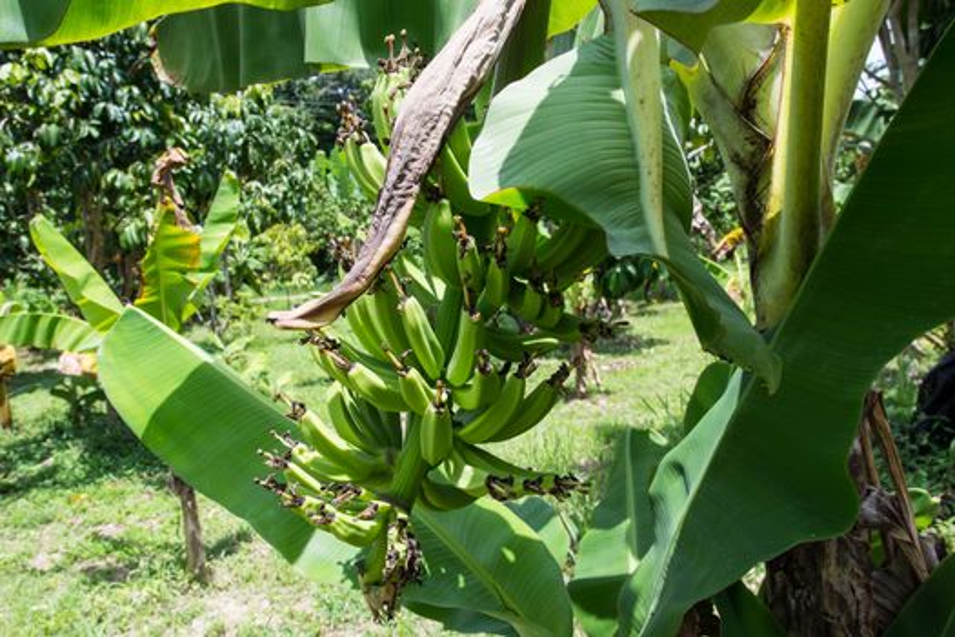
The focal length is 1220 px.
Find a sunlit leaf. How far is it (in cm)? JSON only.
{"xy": [210, 432], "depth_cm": 225.4}
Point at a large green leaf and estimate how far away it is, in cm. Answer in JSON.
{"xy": [604, 181], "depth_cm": 153.3}
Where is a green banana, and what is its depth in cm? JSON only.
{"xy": [333, 448], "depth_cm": 188.1}
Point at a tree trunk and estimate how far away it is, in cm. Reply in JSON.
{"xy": [191, 528], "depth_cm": 431.7}
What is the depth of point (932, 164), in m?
1.603
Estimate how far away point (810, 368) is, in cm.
174.6
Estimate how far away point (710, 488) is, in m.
1.851
